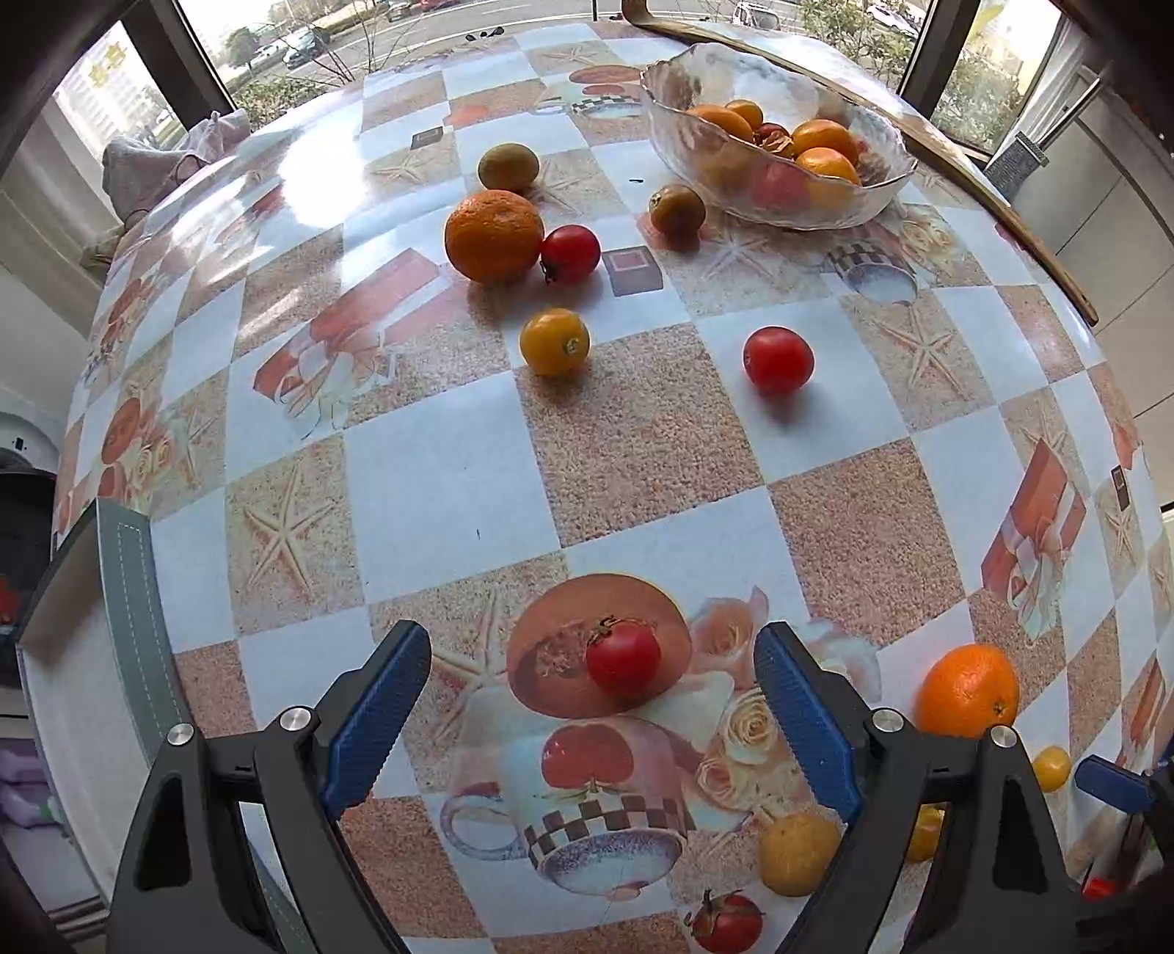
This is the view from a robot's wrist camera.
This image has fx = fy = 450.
[request] Is the yellow tomato near (556, 343) narrow enough relative to a 0.9 centimeters gripper opening? Yes or no?
[reply] No.
[request] If the small red tomato near (572, 253) had to go to where the yellow tomato near (556, 343) is, what would the move be in the camera's left/right, up/down and forward/back directions?
[reply] Left by 0.4 centimeters, then down by 3.9 centimeters, then back by 1.0 centimeters.
